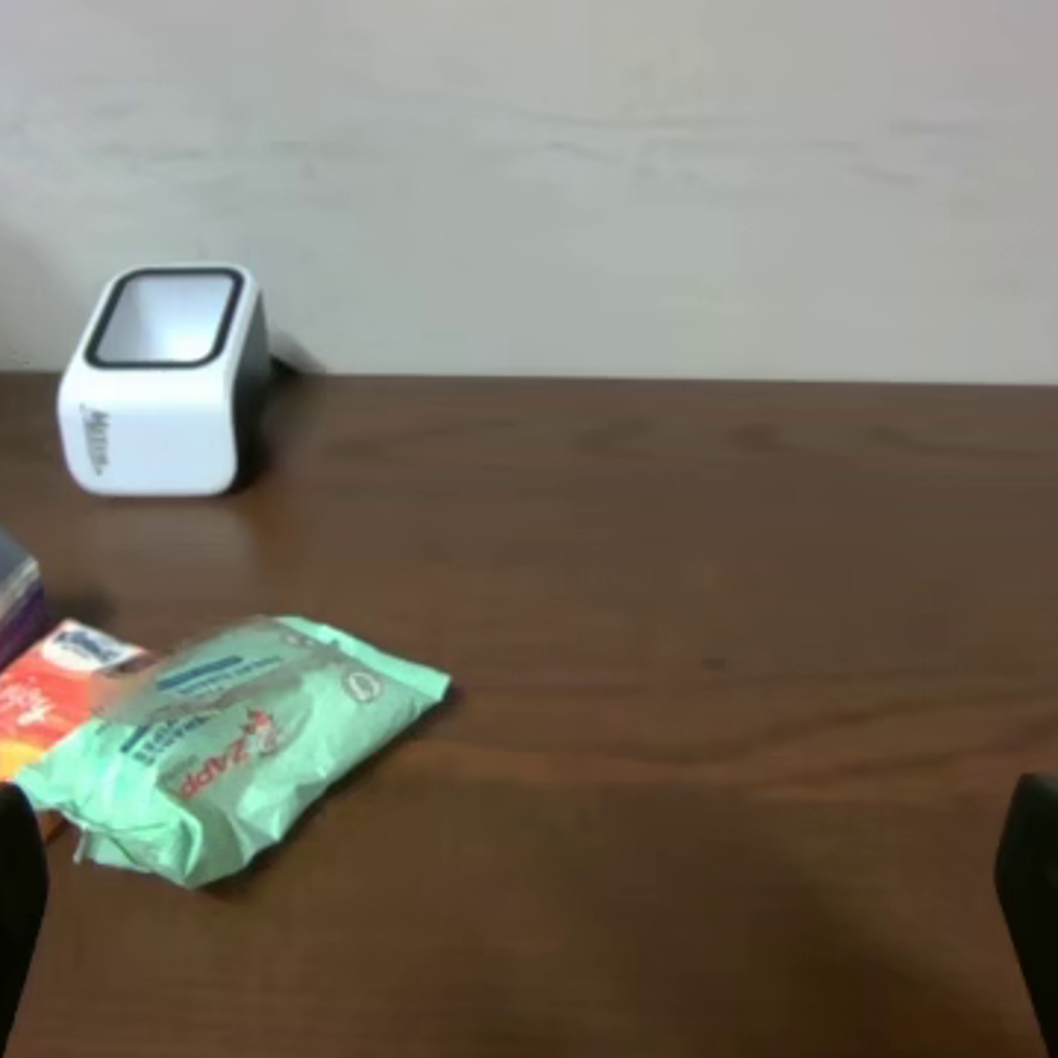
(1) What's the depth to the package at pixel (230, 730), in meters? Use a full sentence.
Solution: The estimated depth of the package at pixel (230, 730) from the camera is 0.298 m.
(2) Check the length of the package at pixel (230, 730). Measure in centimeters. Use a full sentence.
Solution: The maximum extent of the package at pixel (230, 730) is roughly 11.1 cm.
